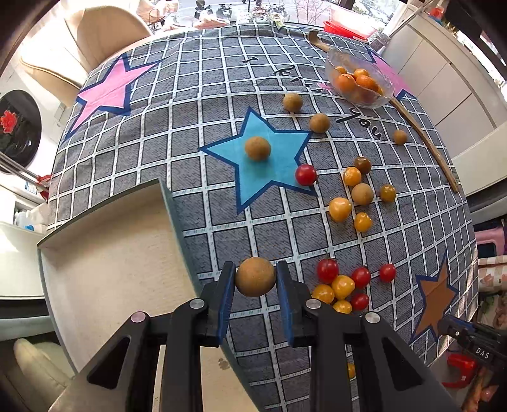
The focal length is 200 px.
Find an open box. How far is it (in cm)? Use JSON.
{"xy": [105, 263], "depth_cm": 16.5}
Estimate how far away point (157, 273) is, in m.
0.171
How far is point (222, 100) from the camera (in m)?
0.222
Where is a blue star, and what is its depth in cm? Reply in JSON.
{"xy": [269, 162], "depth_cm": 21.0}
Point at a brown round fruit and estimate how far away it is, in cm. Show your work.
Location: (255, 276)
Edges: (255, 256), (255, 297)
Size in pixels = 297 - 256 = 41 px
True size ≈ 2.4 cm
Depth = focal length · true size / size in pixels = 200 · 2.4 / 41 = 11.7 cm
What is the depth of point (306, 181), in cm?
19.3
